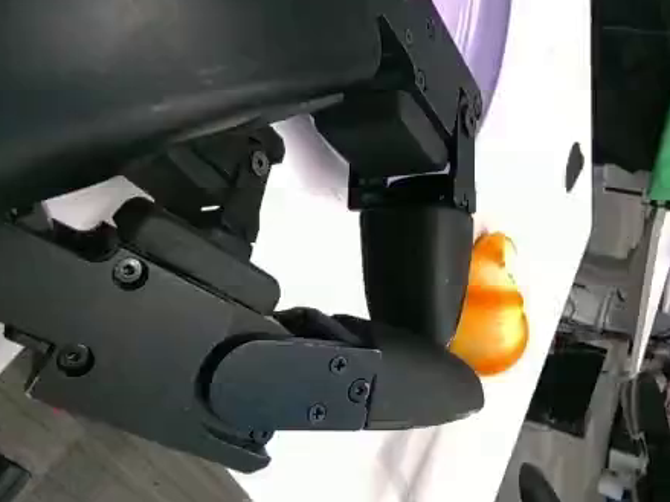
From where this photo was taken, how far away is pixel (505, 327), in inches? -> About 14.4 inches
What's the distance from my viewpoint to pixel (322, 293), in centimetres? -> About 27.5 centimetres
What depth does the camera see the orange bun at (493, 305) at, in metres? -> About 0.364 metres
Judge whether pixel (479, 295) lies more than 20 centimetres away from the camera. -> Yes
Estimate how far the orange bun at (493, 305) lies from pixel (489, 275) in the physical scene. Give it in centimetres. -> About 2.2 centimetres
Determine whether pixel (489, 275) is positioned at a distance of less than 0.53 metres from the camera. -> Yes
